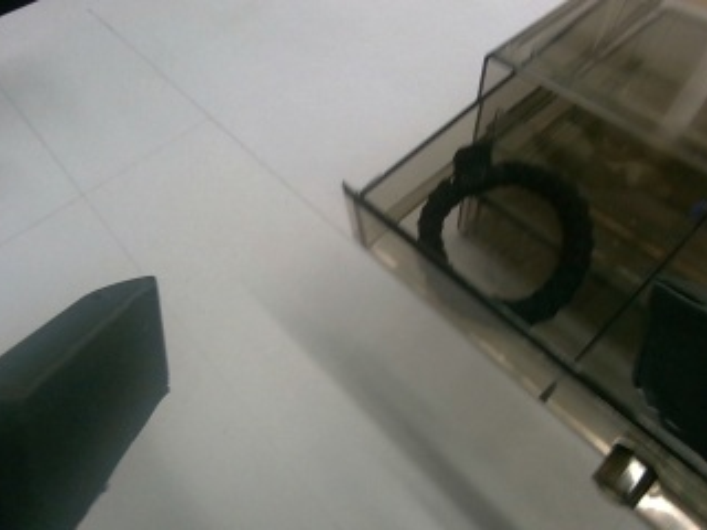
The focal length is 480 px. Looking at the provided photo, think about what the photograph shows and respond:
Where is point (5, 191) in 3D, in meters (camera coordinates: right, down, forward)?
(-0.213, -0.045, 0.293)

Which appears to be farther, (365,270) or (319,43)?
(319,43)

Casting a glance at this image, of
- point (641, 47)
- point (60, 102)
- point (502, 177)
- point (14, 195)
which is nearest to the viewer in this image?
point (502, 177)

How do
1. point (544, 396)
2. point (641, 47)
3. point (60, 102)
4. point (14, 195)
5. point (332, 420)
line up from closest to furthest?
point (544, 396)
point (332, 420)
point (641, 47)
point (14, 195)
point (60, 102)

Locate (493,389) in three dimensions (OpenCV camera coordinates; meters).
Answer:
(0.060, 0.053, 0.203)

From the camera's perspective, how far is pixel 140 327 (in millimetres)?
81

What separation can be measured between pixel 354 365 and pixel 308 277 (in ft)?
0.17

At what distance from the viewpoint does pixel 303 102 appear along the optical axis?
312 mm

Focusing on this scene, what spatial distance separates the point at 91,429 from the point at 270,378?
15.0cm

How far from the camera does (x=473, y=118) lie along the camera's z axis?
0.521ft

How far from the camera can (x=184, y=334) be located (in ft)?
0.76

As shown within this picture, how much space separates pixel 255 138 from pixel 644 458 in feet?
0.85

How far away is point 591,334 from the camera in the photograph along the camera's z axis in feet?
0.69

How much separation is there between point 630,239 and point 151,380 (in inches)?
6.11

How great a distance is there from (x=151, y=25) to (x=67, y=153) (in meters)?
0.14

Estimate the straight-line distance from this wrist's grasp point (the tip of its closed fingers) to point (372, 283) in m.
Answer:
0.12

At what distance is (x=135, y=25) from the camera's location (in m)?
0.38

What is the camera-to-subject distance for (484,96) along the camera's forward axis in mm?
159

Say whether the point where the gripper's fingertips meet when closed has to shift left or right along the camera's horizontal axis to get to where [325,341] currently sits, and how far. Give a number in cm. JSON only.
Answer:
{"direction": "left", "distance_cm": 2.2}

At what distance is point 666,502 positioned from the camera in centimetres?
10.6

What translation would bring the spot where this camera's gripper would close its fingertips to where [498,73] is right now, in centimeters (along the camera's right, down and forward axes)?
(4.0, -7.1, 4.8)

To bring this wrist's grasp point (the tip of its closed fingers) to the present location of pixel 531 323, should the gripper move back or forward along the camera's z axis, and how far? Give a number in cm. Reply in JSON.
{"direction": "forward", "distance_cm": 2.6}

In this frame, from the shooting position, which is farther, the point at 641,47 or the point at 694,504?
the point at 641,47

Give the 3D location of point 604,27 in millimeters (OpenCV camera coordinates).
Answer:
(100, -95, 190)

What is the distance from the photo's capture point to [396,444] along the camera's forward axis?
0.20m

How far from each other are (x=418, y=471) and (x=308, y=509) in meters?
0.04
